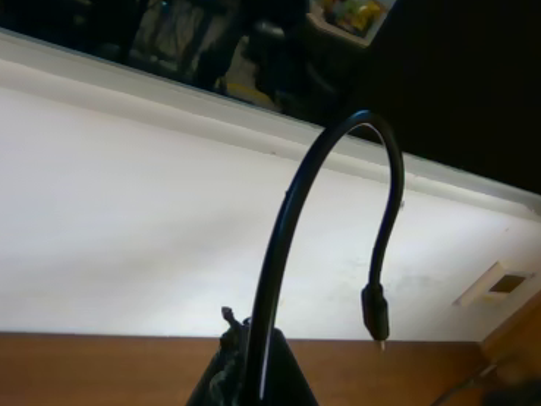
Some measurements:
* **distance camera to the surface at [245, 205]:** 23.8in
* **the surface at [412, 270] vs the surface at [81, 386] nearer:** the surface at [81, 386]
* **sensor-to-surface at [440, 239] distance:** 31.6in
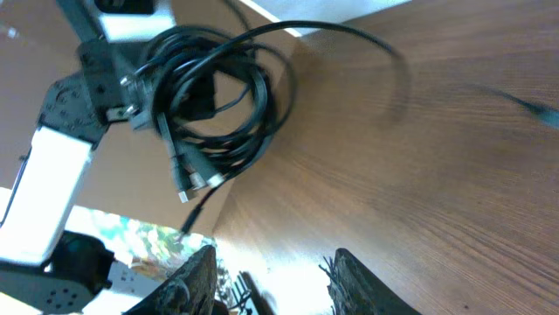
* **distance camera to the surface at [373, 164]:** 20.3in
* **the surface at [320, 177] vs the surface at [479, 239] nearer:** the surface at [479, 239]
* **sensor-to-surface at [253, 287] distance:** 27.7in
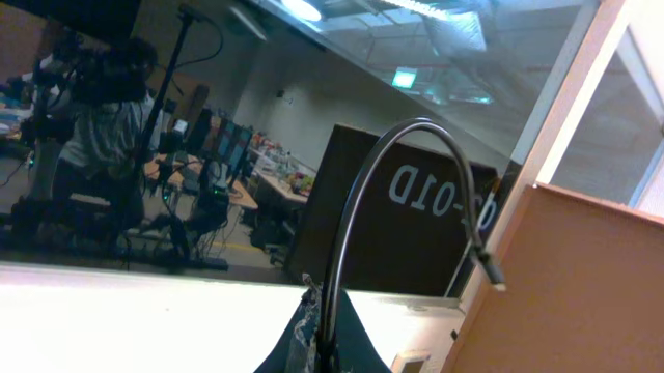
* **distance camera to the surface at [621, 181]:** 49.4in
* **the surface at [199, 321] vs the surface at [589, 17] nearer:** the surface at [199, 321]
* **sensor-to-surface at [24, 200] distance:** 16.3in
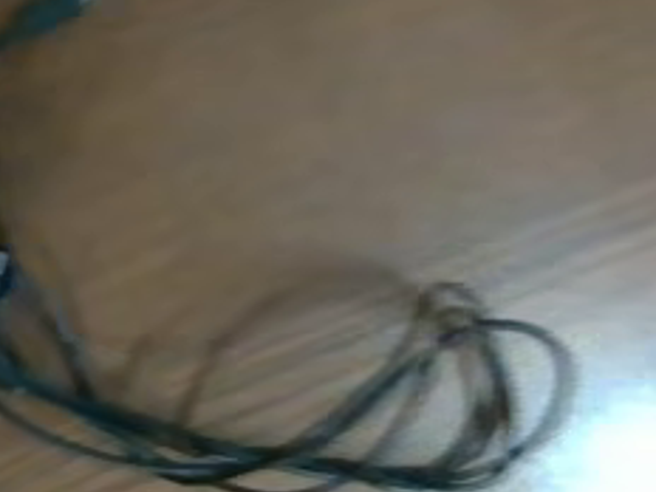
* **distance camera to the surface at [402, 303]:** 15.5in
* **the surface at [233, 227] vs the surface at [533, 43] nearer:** the surface at [233, 227]
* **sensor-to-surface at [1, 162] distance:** 13.2in
